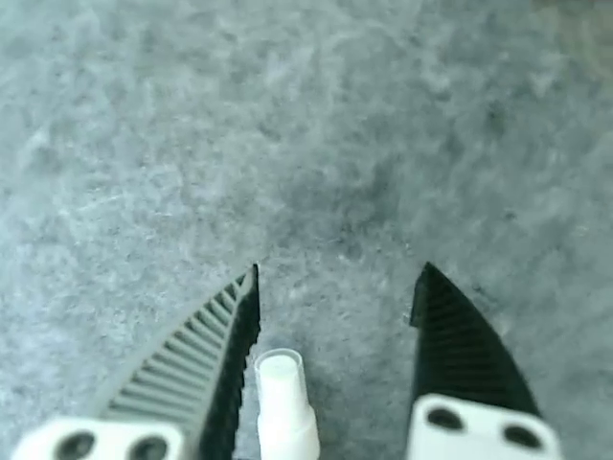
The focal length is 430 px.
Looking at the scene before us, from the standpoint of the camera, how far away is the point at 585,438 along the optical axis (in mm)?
174

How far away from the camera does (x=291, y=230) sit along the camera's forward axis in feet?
0.51

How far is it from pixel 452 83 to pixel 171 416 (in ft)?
0.43

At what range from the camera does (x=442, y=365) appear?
3.53 inches

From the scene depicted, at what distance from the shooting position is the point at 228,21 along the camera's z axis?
0.466 feet

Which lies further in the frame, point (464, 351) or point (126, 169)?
point (126, 169)

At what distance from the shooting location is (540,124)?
14.8 cm

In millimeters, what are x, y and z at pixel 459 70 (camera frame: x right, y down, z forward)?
(51, -54, 145)

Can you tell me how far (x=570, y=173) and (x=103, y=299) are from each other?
17.3 cm

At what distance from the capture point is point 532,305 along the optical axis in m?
0.16

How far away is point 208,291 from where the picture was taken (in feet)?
0.53

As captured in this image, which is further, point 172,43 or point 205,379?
point 172,43

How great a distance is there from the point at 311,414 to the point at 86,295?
0.309ft

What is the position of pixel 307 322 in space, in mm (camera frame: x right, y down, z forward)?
(1, 35, 163)

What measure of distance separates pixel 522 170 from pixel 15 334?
19.5cm

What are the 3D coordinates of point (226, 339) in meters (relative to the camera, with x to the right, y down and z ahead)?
(-0.018, 0.025, 0.101)

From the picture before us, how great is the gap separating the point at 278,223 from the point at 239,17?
0.07m

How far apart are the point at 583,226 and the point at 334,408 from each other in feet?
0.38

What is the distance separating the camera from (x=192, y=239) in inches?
6.13

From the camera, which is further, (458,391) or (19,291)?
(19,291)

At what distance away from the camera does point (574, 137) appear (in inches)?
5.88
